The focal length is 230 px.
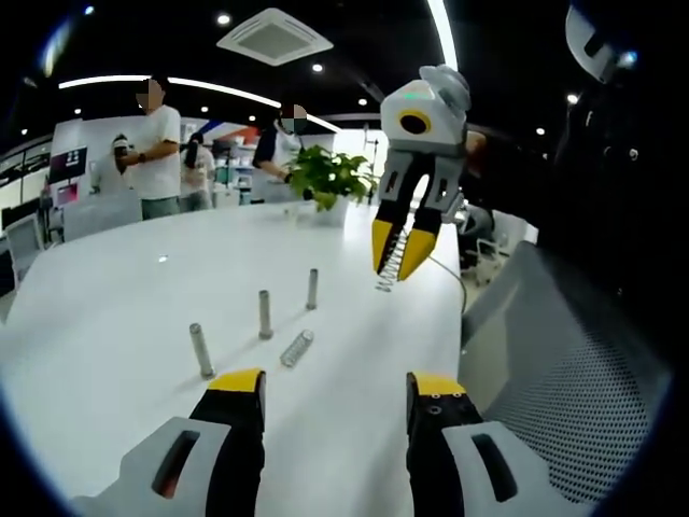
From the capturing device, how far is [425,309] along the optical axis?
35.3cm

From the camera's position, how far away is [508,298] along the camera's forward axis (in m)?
0.249

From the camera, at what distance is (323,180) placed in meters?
0.819

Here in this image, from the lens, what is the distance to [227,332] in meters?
0.241

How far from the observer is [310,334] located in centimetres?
25.2

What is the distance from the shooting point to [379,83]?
9.567 ft

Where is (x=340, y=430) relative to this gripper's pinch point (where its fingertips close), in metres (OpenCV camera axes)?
(-0.004, 0.072, 0.033)

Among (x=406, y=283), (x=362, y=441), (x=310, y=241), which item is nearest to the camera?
(x=362, y=441)

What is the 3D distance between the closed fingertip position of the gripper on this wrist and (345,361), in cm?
12.1

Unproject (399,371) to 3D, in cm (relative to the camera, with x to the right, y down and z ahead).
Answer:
(6.2, 11.1, 22.1)

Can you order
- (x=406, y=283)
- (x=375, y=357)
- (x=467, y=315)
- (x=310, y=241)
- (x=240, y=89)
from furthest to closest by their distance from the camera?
1. (x=240, y=89)
2. (x=310, y=241)
3. (x=406, y=283)
4. (x=467, y=315)
5. (x=375, y=357)

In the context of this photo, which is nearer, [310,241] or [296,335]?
[296,335]

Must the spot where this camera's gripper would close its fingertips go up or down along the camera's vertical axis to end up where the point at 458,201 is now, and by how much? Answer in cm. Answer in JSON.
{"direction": "up", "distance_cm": 11.6}

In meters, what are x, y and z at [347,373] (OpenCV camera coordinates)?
(0.005, 0.107, 0.213)

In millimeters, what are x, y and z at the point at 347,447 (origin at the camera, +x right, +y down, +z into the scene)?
(4, 137, 134)

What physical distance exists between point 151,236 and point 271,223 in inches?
18.47

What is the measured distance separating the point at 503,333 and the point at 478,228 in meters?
2.843

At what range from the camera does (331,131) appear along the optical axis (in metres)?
4.878

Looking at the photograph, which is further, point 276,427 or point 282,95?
point 282,95

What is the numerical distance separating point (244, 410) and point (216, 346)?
0.180m

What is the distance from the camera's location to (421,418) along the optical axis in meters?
0.066

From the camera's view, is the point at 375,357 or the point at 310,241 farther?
the point at 310,241

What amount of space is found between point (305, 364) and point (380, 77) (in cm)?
413.0

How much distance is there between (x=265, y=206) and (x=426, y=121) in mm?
1337

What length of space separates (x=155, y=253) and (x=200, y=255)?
13.9 centimetres

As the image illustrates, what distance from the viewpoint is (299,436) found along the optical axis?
138 millimetres

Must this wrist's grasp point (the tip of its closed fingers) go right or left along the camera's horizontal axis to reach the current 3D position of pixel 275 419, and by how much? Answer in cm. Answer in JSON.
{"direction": "left", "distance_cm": 5.7}
